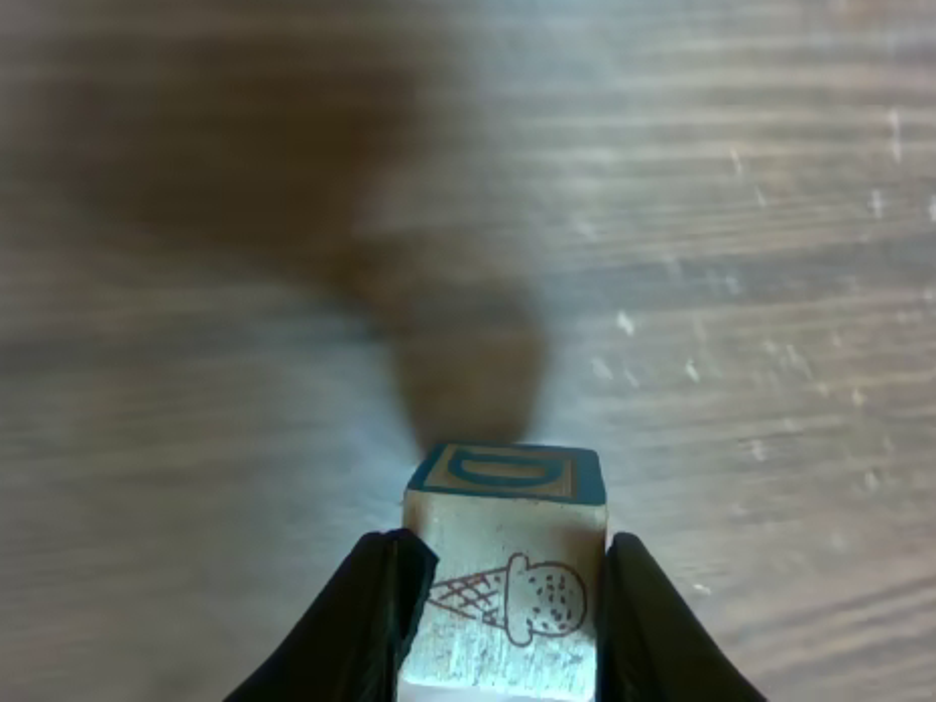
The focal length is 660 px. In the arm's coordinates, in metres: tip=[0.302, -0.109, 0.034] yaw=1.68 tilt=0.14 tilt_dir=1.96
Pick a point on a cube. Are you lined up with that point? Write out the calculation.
Cube: at (505, 569)
Going straight down, the gripper lands at: (477, 572)
Error right in the image ≈ 0.003 m
Error up in the image ≈ 0.003 m
Image right, in the arm's axes = (cos(yaw), sin(yaw)) = (cos(1.68), sin(1.68)) = (-0.109, 0.994)
Image up, in the arm's axes = (-sin(yaw), cos(yaw)) = (-0.994, -0.109)
Move = error right × image right + error up × image up = 0.003 × (-0.109, 0.994) + 0.003 × (-0.994, -0.109) = (-0.003, 0.003) m
Target = tip + move = (0.302, -0.109) + (-0.003, 0.003) = (0.299, -0.106) m
Length of the move = √((-0.003)² + 0.003²) = 0.004 m
Lined up (within 0.02 m)? 0.004 < 0.02, so yes
